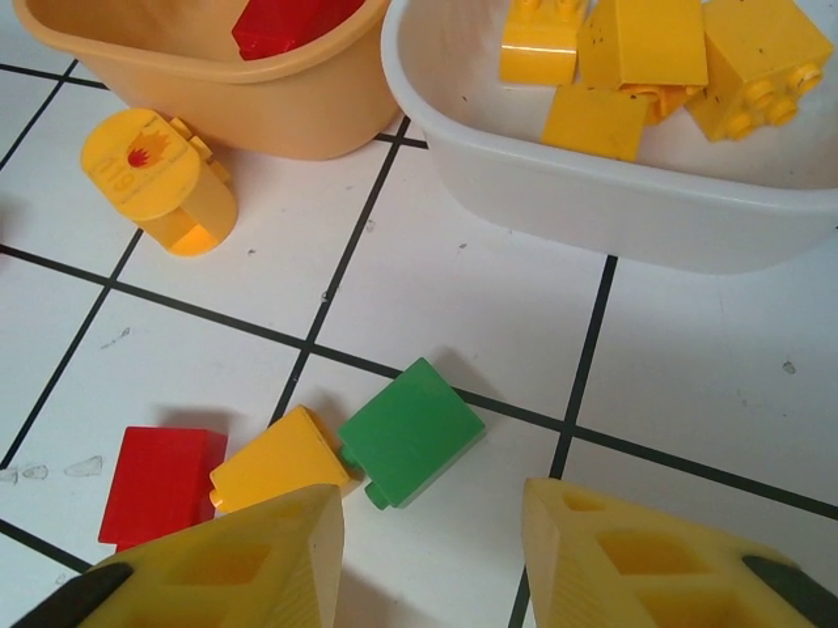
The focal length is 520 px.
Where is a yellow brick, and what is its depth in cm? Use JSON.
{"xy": [592, 121], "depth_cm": 17.4}
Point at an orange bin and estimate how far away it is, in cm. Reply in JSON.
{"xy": [316, 101], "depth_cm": 18.6}
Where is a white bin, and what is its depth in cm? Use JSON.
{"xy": [702, 206], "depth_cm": 13.2}
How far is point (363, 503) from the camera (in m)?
0.174
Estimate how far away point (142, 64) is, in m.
0.176
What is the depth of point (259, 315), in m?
0.207
